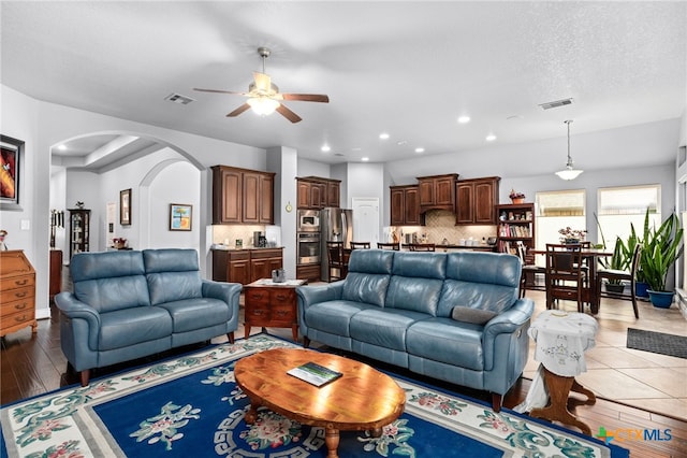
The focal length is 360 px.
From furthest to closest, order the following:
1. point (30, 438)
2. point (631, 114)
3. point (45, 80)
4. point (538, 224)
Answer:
point (538, 224) → point (631, 114) → point (45, 80) → point (30, 438)

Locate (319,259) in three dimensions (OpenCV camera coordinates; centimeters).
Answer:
(-60, 75, 880)

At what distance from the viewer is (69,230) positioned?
10.2 metres

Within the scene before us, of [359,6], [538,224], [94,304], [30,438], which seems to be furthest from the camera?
[538,224]

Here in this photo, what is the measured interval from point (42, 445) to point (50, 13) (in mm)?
3176

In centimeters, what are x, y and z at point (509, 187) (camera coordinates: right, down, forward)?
(375, -93, 807)

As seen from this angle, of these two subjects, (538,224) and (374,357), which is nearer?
(374,357)

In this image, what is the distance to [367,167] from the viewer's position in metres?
9.39

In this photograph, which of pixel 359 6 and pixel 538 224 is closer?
pixel 359 6

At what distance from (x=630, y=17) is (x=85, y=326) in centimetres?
512

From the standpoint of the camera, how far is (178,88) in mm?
4457

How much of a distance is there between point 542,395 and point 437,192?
6.53m

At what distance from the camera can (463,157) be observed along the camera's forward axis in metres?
8.16

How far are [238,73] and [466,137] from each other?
177 inches

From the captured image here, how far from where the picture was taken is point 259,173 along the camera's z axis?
743cm

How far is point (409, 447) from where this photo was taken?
82.0 inches

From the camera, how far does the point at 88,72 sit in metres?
3.99

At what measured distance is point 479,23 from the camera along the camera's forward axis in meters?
3.02

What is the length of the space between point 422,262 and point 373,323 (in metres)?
0.93

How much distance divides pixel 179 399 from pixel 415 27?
3555 millimetres

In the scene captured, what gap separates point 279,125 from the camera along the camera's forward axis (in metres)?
6.07

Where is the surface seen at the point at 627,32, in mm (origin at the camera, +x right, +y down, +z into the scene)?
(2509, -1731, 3156)

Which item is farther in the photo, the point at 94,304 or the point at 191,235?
the point at 191,235
